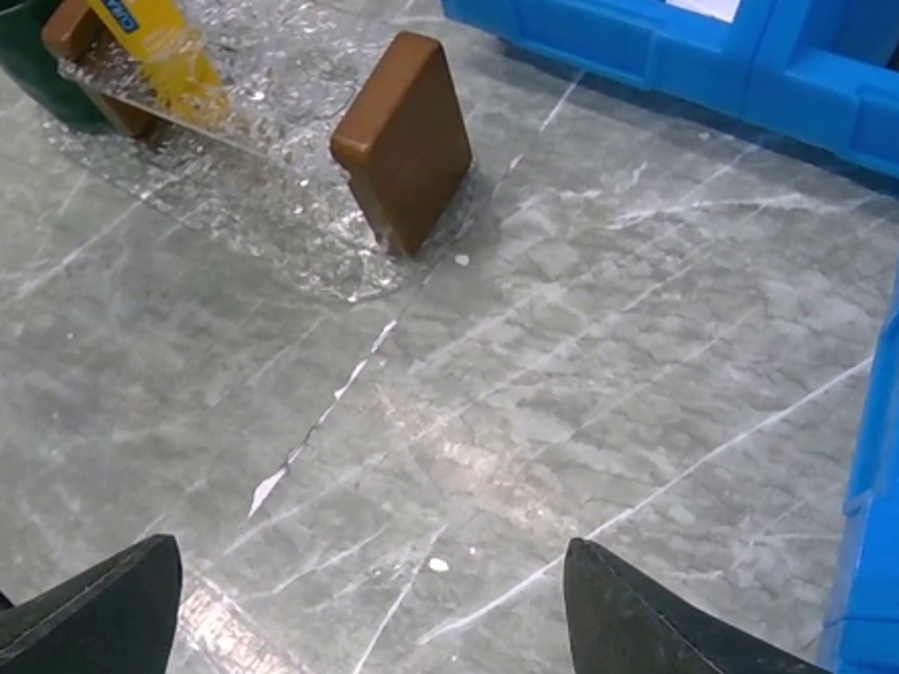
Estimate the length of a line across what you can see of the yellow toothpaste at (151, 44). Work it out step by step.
Physical size: about 3.1 cm
Opposite edges: (132, 59), (186, 19)
Size in pixels = sqrt((186 - 132)^2 + (59 - 19)^2) = 67 px
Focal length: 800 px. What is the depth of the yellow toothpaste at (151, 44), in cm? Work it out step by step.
Depth = focal length * physical size / size in pixels = 800 * 3.1 / 67 = 37.0 cm
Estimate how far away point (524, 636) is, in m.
0.314
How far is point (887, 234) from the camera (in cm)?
32.5
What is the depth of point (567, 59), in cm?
36.1
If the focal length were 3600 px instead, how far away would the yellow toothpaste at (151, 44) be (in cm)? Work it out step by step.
Depth = focal length * physical size / size in pixels = 3600 * 3.1 / 67 = 166.6 cm
